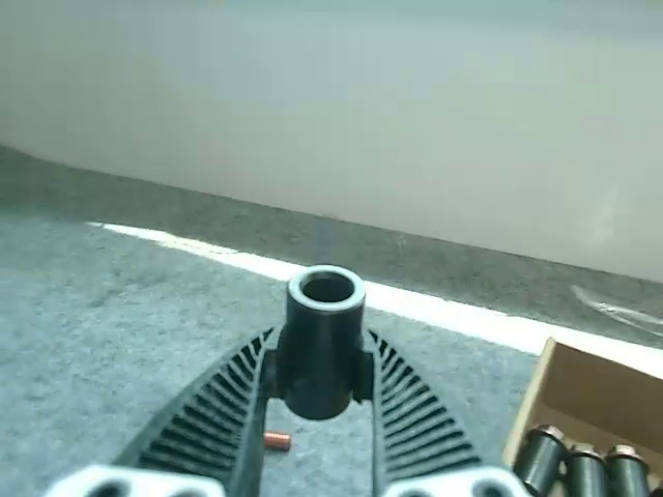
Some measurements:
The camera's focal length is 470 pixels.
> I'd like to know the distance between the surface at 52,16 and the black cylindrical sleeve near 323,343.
0.618 meters
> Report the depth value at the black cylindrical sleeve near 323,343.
0.110 meters
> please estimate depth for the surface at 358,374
0.119 meters
